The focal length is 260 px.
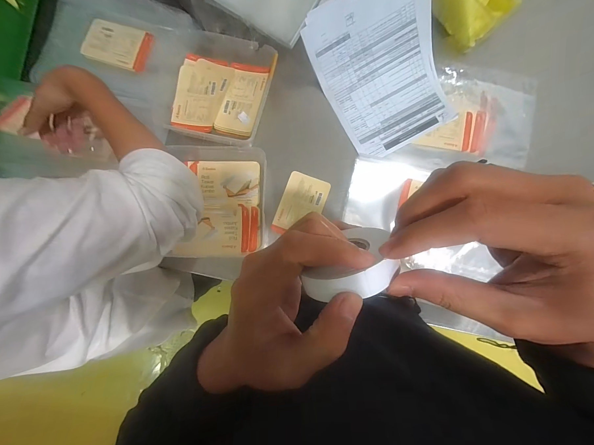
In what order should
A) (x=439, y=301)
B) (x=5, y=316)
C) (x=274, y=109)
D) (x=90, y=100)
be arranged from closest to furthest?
1. (x=439, y=301)
2. (x=5, y=316)
3. (x=90, y=100)
4. (x=274, y=109)

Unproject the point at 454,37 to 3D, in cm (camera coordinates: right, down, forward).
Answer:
(32.1, -37.9, 52.5)

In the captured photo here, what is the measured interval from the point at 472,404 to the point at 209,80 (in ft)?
2.115

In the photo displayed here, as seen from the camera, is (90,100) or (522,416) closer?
(522,416)

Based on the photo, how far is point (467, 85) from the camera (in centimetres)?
52.3

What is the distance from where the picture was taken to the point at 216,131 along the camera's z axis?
503 millimetres

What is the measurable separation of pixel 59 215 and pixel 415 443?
1.424 feet

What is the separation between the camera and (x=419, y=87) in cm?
52.6

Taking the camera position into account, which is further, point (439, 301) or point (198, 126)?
point (198, 126)

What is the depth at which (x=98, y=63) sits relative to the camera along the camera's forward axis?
0.524m

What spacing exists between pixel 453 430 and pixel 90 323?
0.497 meters

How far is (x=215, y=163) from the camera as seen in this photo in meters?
0.496

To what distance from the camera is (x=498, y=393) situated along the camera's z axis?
271 millimetres

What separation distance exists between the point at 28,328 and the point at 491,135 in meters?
0.785

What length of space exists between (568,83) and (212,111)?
853 mm

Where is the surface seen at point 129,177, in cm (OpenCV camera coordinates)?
(-18.2, -4.9, 27.9)

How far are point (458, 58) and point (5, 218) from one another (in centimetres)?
72.9

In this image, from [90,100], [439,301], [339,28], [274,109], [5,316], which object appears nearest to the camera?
[439,301]

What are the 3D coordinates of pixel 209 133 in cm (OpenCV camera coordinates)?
(-17.0, -17.3, 50.0)

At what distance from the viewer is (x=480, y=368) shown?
11.27 inches

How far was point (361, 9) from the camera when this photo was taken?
449 mm

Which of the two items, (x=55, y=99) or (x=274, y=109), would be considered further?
(x=274, y=109)

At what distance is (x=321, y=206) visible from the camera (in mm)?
509
